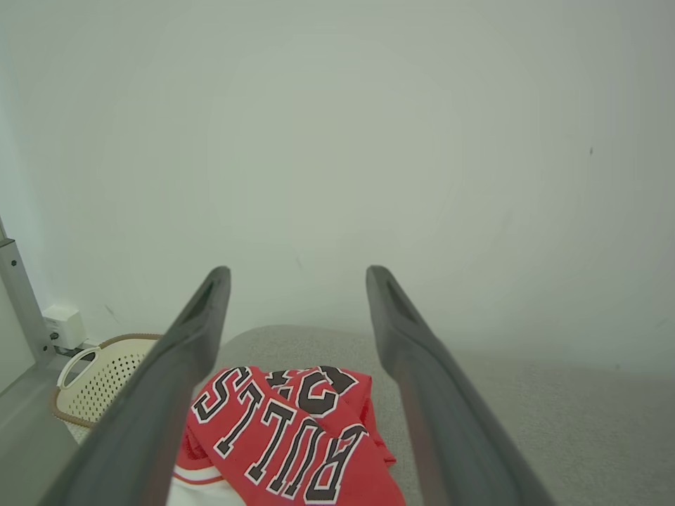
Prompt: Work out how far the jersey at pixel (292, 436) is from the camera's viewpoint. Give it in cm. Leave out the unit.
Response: 24.5

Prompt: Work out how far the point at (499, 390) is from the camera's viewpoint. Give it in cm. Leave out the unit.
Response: 36.7

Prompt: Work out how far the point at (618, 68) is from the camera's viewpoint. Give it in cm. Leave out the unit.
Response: 44.8

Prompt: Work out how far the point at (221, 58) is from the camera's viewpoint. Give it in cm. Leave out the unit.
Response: 50.3

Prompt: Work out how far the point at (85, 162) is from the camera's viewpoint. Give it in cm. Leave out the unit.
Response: 57.9

